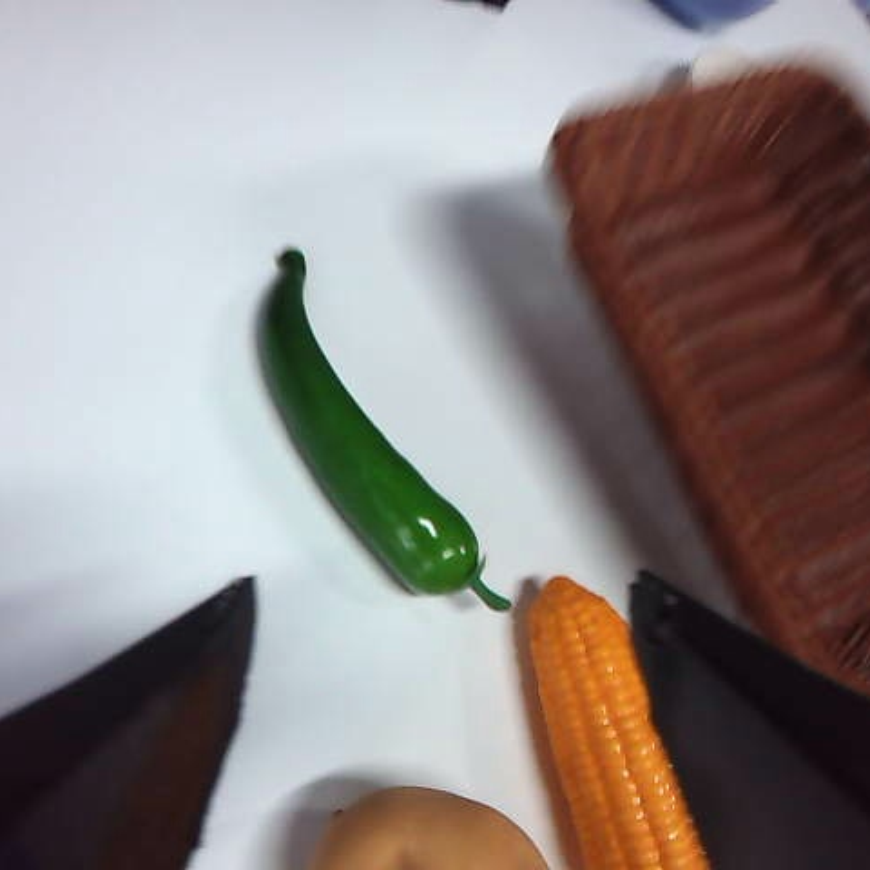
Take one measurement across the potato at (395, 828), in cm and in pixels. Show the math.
Actual span: about 5.4 cm
Opposite edges: (327, 828), (519, 828)
Span in the image = 519 - 327 = 192 px
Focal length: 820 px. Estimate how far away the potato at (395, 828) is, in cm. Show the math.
Distance from the camera = focal length * actual span / span in the image = 820 * 5.4 / 192 = 23.1 cm
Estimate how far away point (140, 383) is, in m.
0.309
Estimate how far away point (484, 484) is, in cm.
36.7
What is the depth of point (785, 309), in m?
0.405
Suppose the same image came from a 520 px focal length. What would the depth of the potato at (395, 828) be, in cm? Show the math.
Distance from the camera = focal length * actual span / span in the image = 520 * 5.4 / 192 = 14.6 cm
